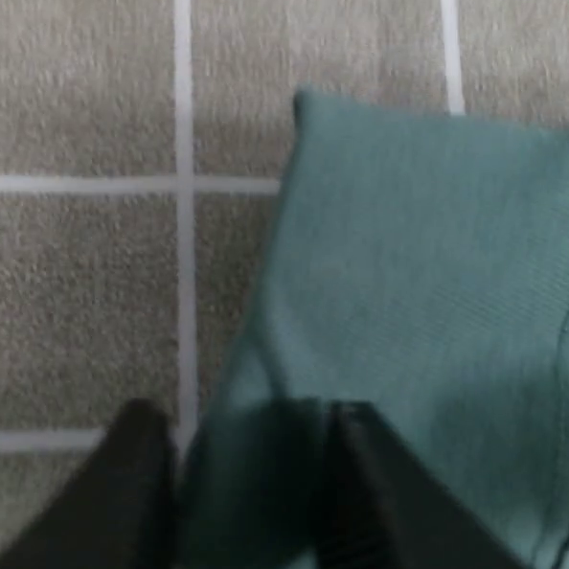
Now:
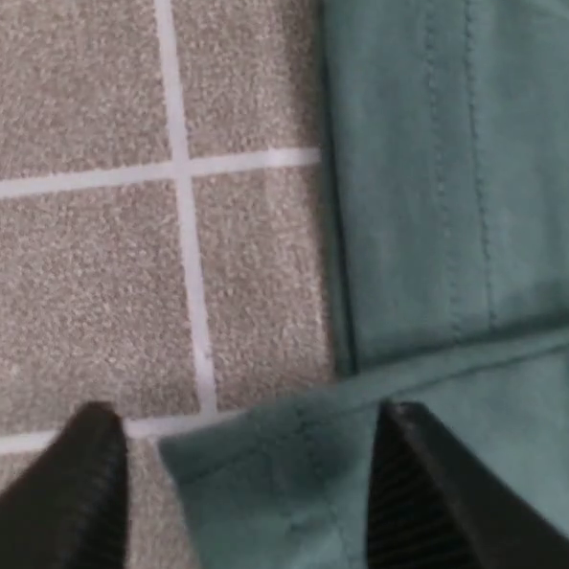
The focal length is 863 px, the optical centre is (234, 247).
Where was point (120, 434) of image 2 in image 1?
on the gripper
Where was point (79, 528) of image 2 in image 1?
on the gripper
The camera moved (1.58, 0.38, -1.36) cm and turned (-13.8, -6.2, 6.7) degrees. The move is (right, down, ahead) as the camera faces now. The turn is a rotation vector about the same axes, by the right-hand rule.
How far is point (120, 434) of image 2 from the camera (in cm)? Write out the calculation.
In image 1: it moves with the camera, so can't triangulate
Estimated depth ~ 10.5 cm
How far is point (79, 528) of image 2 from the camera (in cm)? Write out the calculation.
In image 1: it moves with the camera, so can't triangulate
Estimated depth ~ 8.5 cm
